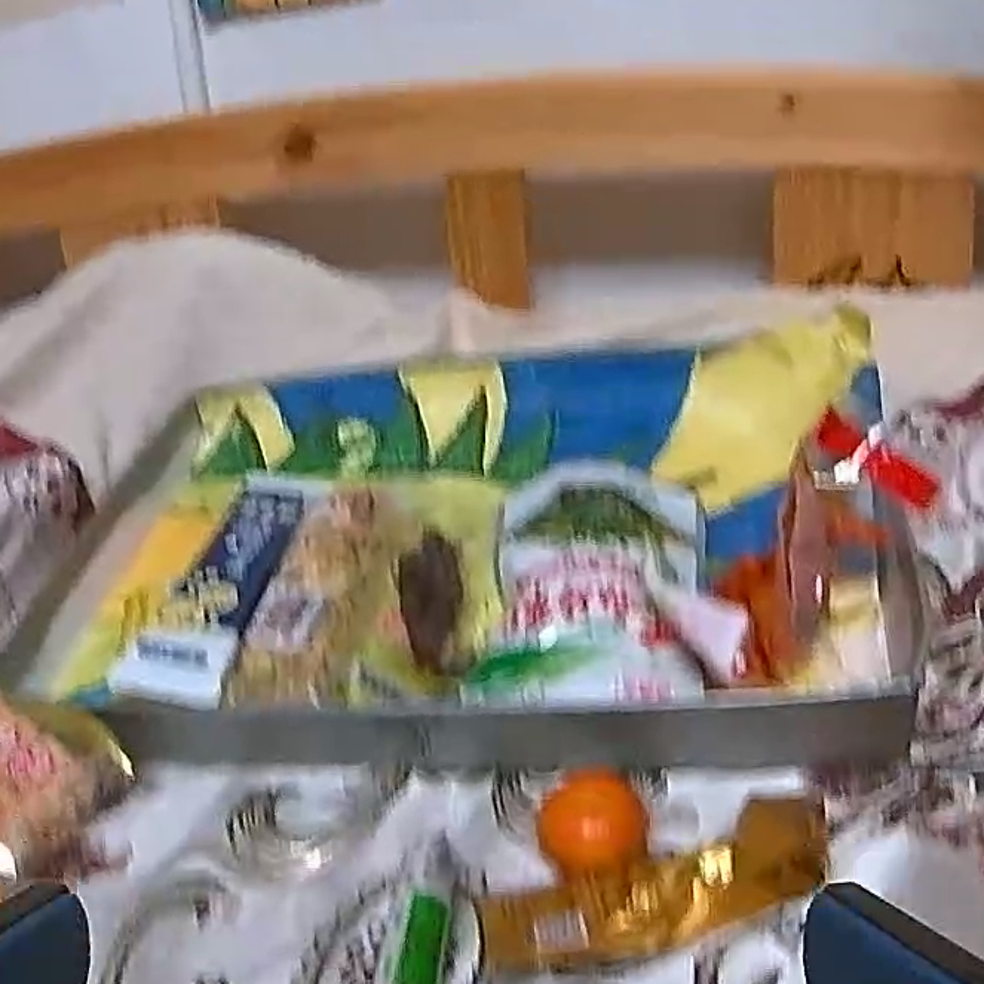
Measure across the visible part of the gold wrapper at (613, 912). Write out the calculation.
Actual span ≈ 9.8 cm
Edges: (484, 959), (829, 836)
Apparent span = √((829 - 484)² + (959 - 836)²) = 366 px
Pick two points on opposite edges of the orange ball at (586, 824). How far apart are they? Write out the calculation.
Actual span ≈ 3.3 cm
Edges: (537, 831), (647, 817)
Apparent span = √((647 - 537)² + (831 - 817)²) = 111 px
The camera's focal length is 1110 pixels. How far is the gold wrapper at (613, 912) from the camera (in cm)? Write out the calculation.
Distance from the camera = focal length × actual span / apparent span = 1110 × 9.8 / 366 = 29.7 cm
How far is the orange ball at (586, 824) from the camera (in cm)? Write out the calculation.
Distance from the camera = focal length × actual span / apparent span = 1110 × 3.3 / 111 = 33.0 cm
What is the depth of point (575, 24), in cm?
60.4
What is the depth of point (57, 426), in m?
0.570
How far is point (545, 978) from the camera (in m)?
0.279
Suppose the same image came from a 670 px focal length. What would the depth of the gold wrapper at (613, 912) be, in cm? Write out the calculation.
Distance from the camera = focal length × actual span / apparent span = 670 × 9.8 / 366 = 17.9 cm
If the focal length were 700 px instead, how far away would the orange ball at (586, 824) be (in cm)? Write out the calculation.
Distance from the camera = focal length × actual span / apparent span = 700 × 3.3 / 111 = 20.8 cm
